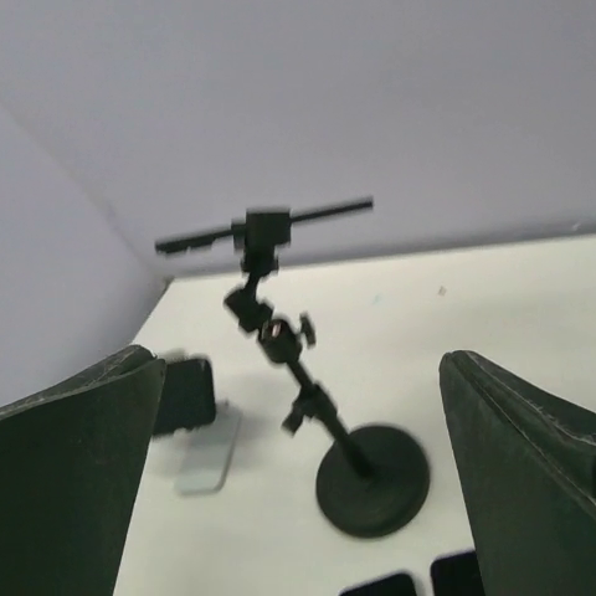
L/R of the phone located at (453, 570) w.r.t. gripper: Right.
the bare stand located at (373, 474) distance (gripper tips): 378 mm.
approach-axis distance from the fingertips to the phone located at (453, 570): 20 mm.
